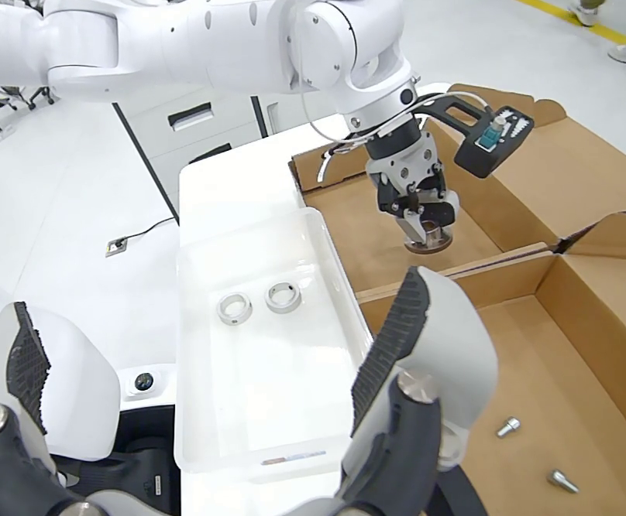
Q: For my depth test, please say which of point [29, 287] and point [49, 231] is the farther object. Tell me briefly.
A: Point [49, 231], it's more distant.
Q: Give the depth of point [531, 292] relative to the camera. Tell me briefly.
A: Close to 47.6cm.
Q: Which is closer: point [562, 463], point [268, 361]? Tell me briefly.
A: Closer: point [562, 463]
Q: delta depth point [102, 243] vs point [73, 59]? Tell me briefly.
A: Around 156.0cm deeper.
Q: I need the actual distance from point [268, 361] to point [531, 292], not the on-screen one. Tell me briefly.
A: That's roughly 31.7cm.
